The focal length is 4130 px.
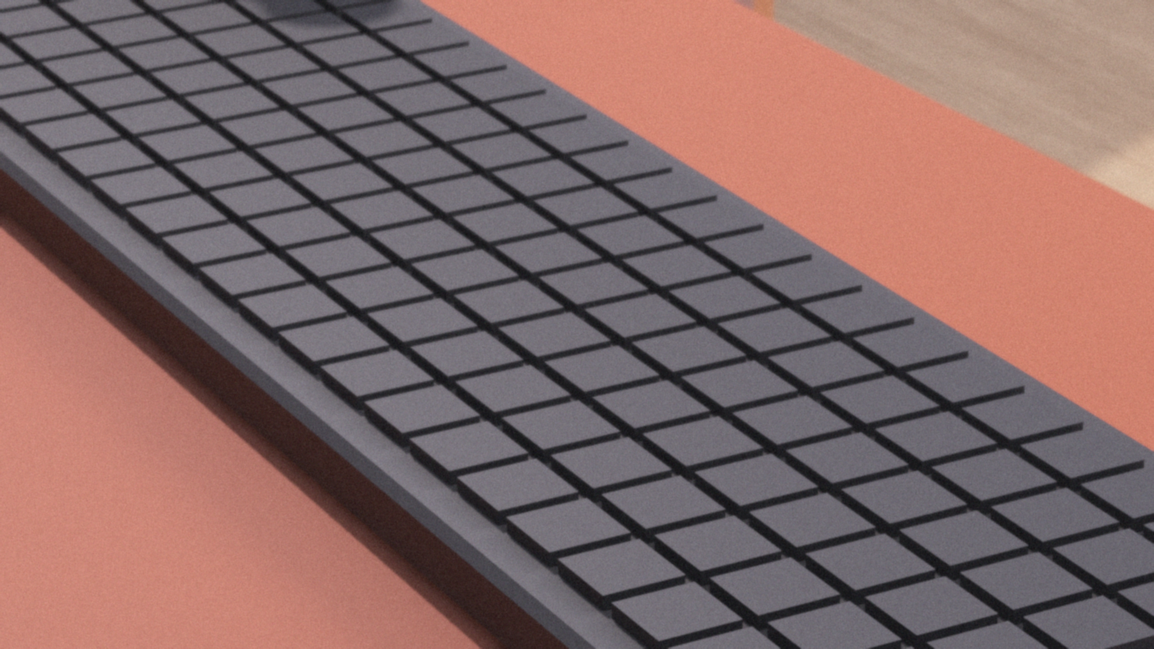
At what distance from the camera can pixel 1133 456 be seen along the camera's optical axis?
742 mm

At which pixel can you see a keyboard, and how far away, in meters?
(556,343), 0.792 meters

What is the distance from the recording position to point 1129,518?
2.362ft

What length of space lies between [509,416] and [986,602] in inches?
4.30

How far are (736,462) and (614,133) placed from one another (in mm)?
173

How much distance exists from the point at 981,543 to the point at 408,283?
0.518 ft

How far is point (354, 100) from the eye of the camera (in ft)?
3.018

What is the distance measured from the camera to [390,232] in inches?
33.31

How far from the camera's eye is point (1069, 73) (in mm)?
3522

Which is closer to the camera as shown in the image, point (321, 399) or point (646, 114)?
point (321, 399)

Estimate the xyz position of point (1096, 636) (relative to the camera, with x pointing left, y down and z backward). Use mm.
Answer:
(-85, 51, -678)

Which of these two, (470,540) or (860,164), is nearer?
(470,540)

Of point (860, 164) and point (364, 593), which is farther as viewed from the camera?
point (860, 164)

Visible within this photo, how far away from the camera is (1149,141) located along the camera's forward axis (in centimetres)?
336.9

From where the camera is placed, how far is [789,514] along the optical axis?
721mm

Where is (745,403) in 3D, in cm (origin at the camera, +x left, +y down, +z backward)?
(-3.1, 1.5, -76.6)

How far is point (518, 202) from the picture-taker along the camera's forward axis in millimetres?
869

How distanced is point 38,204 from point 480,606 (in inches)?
8.09
